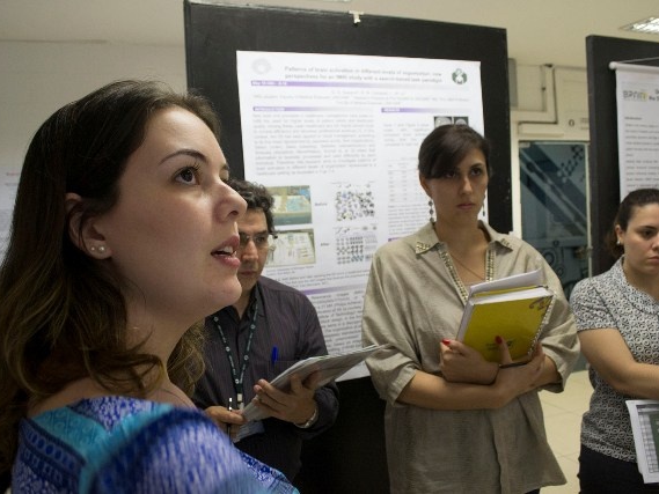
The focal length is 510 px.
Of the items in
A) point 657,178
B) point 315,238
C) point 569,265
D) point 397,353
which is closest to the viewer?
point 397,353

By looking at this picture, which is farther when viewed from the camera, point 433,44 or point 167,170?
point 433,44

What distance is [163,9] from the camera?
12.2 feet

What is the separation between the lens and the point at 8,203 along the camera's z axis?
4.13 m

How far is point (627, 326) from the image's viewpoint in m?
1.72

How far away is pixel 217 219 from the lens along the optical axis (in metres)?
0.75

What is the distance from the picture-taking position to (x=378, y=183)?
2.06 meters

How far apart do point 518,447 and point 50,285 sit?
1.36 meters

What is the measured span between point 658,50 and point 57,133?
2744 millimetres

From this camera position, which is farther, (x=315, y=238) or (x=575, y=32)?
(x=575, y=32)

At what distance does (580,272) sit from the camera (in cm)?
593

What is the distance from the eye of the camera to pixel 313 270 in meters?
1.95

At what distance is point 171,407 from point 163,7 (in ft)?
12.6

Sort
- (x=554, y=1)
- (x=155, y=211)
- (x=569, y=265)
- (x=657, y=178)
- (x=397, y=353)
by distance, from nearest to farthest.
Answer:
(x=155, y=211)
(x=397, y=353)
(x=657, y=178)
(x=554, y=1)
(x=569, y=265)

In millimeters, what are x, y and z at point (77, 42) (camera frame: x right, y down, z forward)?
(-2065, -1678, 4211)

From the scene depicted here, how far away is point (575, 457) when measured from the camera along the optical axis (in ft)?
11.5

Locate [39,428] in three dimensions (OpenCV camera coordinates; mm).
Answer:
(-308, 194, 549)

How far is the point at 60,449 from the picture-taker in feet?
1.65

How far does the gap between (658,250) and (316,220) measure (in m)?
1.25

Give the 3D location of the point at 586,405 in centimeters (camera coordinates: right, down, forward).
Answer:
(226, 140, 442)

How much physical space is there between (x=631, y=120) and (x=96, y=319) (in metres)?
2.45

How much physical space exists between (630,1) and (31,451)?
514 centimetres
